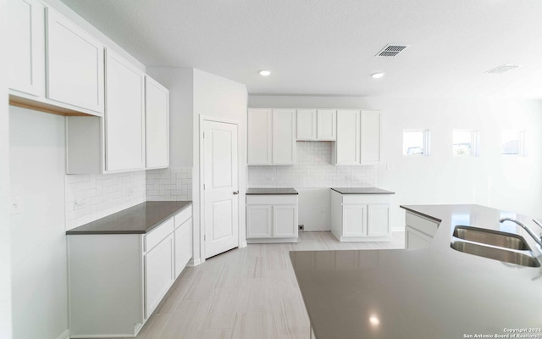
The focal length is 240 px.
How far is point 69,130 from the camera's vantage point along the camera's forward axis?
1915 millimetres

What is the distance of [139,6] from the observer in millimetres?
1938

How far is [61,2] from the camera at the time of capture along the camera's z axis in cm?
192

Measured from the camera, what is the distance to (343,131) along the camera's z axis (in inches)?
173

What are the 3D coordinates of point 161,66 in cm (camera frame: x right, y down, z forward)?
(-146, -137, 316)

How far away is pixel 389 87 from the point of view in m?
4.10

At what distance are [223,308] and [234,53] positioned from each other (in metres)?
2.74

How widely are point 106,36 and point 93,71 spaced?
95 centimetres

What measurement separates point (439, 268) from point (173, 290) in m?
2.54

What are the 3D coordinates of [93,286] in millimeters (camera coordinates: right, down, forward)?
(-1408, 924, 1883)

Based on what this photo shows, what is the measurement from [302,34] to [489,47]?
80.9 inches

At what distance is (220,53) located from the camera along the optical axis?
9.09ft

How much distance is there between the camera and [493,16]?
6.57 feet

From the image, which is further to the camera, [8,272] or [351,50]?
[351,50]

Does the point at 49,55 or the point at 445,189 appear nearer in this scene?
the point at 49,55

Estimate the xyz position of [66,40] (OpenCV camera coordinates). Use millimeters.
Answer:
(-1314, -830, 1524)

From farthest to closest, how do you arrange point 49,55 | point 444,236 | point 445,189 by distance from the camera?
point 445,189, point 444,236, point 49,55

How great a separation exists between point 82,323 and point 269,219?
2.62m

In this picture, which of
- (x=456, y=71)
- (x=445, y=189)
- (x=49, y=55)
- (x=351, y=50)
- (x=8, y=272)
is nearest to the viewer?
(x=8, y=272)

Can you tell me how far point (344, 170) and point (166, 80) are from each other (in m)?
3.47

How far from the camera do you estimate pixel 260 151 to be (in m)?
4.30

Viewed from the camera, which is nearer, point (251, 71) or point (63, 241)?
point (63, 241)

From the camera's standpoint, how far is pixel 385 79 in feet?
12.0
